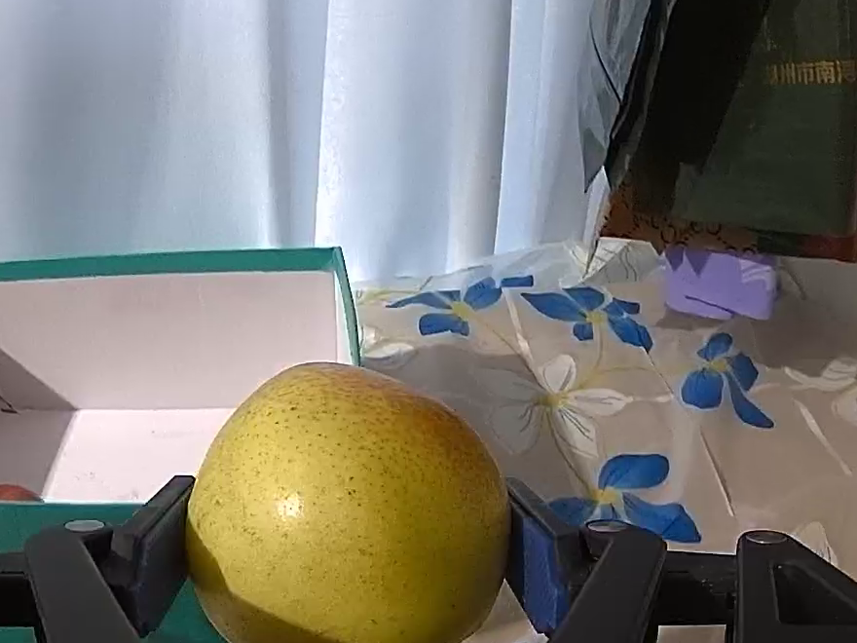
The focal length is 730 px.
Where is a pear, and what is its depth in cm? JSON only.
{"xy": [349, 524], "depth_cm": 9.8}
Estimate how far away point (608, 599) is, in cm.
7.2
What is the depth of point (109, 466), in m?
0.405
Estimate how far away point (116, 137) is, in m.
0.512
